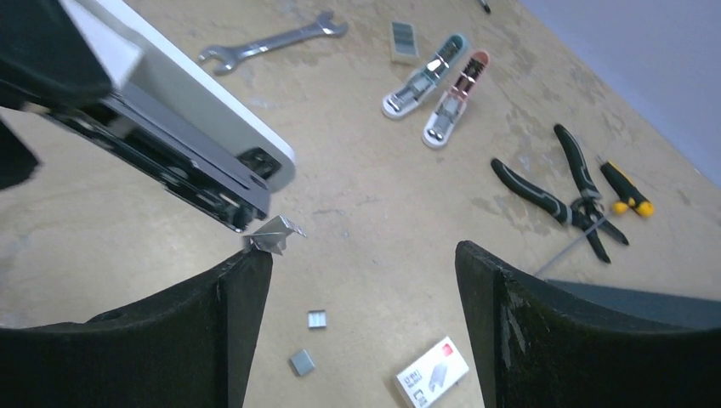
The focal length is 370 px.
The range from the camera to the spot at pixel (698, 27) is 45.4 cm.
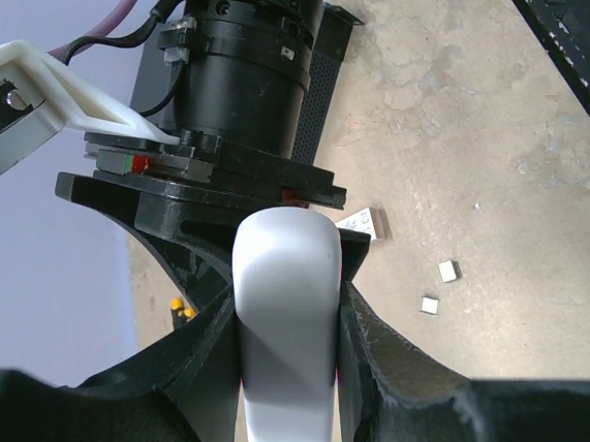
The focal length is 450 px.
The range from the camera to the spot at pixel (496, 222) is 33.1 cm.
